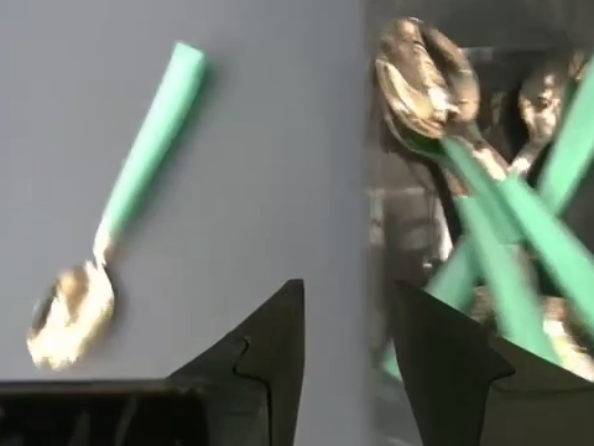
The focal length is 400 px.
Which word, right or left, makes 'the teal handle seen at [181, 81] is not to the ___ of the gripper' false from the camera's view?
Left.
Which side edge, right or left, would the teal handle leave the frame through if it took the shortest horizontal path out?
Left.
